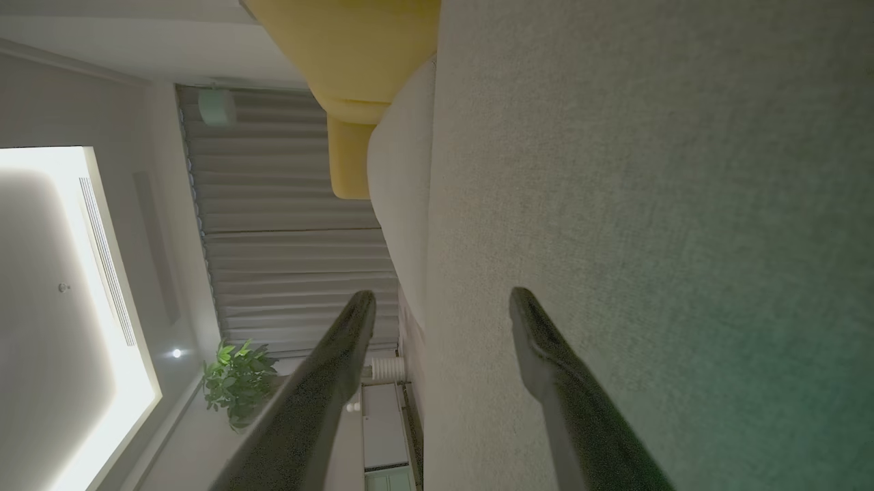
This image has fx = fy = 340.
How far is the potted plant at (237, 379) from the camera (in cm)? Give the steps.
Physical span ~ 78.3 cm
Edges: (214, 410), (265, 345)
Span in the image = sqrt((265 - 214)**2 + (410 - 345)**2) = 83 px
Distance = focal length * physical span / span in the image = 340 * 78.3 / 83 = 320.7 cm
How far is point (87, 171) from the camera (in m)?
2.304
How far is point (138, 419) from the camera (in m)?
2.796
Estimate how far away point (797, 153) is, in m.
0.069
